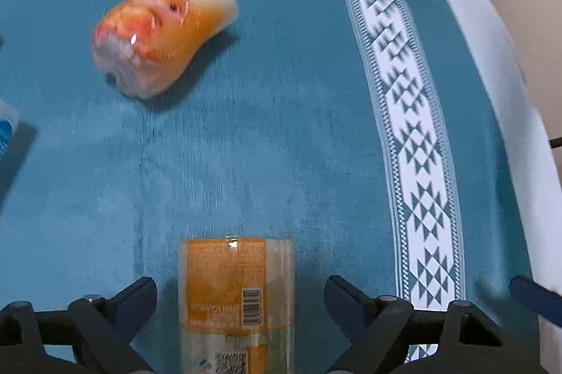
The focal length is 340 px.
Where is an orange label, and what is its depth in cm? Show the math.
Pixel: (224, 270)
Edge pixels: (225, 334), (226, 239)
Apparent span = √((226 - 225)² + (334 - 239)²) = 95 px
Actual span ≈ 4.1 cm
Distance = focal length × actual span / apparent span = 340 × 4.1 / 95 = 14.7 cm
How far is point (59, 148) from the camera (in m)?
0.193
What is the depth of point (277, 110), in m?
0.217
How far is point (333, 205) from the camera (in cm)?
21.2
